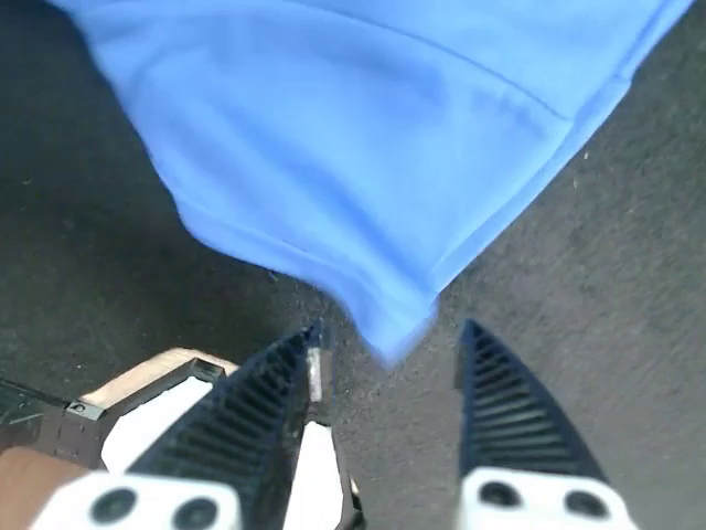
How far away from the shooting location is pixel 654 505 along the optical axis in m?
0.242

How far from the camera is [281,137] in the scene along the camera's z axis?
169 mm

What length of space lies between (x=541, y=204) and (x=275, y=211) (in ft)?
0.305

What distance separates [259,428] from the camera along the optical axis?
9.4cm

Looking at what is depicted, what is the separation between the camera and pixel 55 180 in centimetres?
18.2

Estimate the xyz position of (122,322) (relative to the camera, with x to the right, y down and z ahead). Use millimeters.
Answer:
(-93, 27, 210)

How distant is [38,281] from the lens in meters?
0.202

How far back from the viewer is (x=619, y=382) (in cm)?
21.0

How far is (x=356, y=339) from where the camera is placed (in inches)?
8.11

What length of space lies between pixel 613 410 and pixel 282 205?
16.6 centimetres

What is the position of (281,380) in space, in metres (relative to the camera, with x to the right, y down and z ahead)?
(-0.014, 0.027, 0.108)

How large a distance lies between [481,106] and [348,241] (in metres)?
0.063

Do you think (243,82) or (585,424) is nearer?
(243,82)

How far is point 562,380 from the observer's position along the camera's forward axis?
210 mm

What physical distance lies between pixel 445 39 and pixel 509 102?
0.094 ft

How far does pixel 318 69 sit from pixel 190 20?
0.042 meters

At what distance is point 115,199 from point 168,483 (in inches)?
5.19

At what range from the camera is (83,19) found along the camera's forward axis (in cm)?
15.6

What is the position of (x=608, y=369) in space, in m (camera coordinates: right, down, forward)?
(0.107, 0.046, 0.207)
